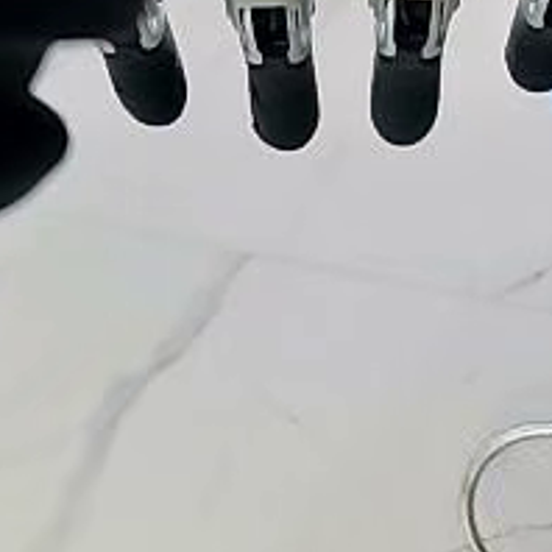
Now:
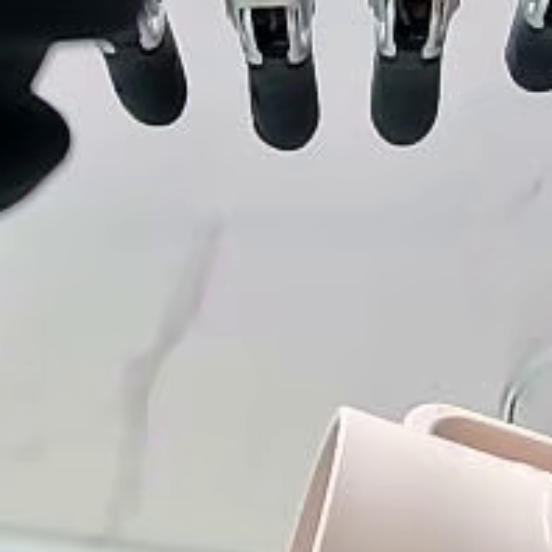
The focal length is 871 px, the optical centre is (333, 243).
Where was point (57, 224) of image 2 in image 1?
[93, 228]
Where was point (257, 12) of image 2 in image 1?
on the gripper
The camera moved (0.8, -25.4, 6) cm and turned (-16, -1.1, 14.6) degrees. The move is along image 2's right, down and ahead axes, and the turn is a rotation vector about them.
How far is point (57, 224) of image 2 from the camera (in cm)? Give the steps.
In image 1: (93, 228)
Lens distortion: small
Without the rotation = (93, 228) rotated by (16, 1.1, -14.6) degrees = (75, 43)
Shift in y = 43 − 224 = -181 px
Pixels from centre = 43 − 243 = -200 px
Depth = (focal length × move down − pixels from centre × move ahead) ÷ shift = (871 × (-25.4) − (-200) × 6) ÷ (-181) = (-22123.4 − (-1200)) ÷ (-181) = -20923.4 ÷ (-181) = 115.6 cm
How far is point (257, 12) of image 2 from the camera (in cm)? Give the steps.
In image 1: it moves with the camera, so can't triangulate
Estimated depth ≈ 13.4 cm
